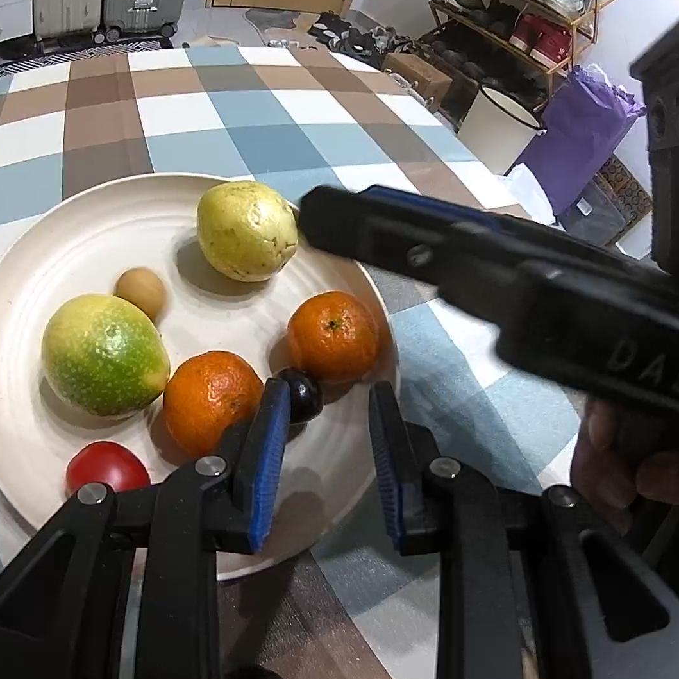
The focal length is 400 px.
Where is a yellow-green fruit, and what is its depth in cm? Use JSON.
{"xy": [247, 230], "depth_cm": 17.0}
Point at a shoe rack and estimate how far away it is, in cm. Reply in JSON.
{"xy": [582, 27], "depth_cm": 98.6}
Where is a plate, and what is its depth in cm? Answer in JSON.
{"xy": [133, 222], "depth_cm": 19.5}
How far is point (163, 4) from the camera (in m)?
1.198
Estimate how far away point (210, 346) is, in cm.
17.7
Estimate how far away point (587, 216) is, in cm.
122.1
